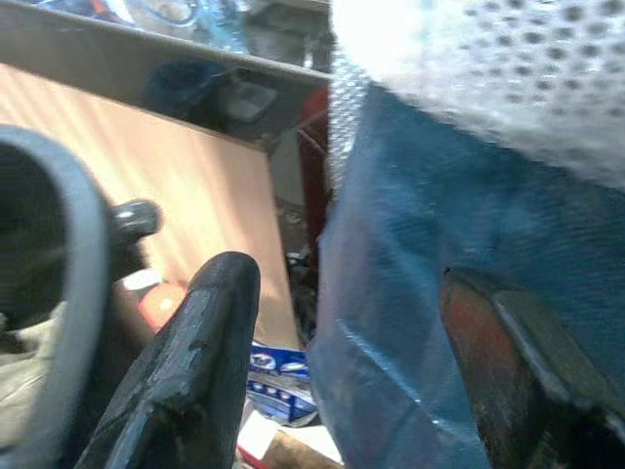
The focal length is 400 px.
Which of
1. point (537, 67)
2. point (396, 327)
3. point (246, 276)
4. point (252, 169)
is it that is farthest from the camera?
point (252, 169)

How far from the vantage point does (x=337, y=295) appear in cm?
35.6

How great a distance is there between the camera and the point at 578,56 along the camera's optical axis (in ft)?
0.37

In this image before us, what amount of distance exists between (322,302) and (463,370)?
33.2 cm

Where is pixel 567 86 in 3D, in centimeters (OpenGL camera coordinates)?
(7.7, 4.4, -12.0)

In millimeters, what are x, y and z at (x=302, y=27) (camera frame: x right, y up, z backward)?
(-12, 179, -345)

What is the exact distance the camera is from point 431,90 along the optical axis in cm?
15.4

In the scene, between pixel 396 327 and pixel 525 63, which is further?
pixel 396 327

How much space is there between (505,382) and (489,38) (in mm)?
107

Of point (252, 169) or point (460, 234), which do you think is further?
point (252, 169)

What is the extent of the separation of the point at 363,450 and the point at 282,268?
27.8cm

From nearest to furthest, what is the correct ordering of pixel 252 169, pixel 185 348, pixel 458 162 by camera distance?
pixel 185 348
pixel 458 162
pixel 252 169

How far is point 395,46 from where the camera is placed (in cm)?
15.5

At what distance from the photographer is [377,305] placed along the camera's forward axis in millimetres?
297

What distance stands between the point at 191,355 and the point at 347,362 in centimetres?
34.3

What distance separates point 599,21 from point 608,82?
1.7 centimetres

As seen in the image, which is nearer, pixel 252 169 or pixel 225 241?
pixel 252 169

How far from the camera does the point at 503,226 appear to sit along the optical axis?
0.561ft

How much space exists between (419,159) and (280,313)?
0.59 m

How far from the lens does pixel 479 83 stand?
0.452ft

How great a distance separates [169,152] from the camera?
51.4cm

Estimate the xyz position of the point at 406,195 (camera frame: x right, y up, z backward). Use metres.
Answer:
(0.050, 0.020, -0.216)

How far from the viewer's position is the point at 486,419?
0.248 feet
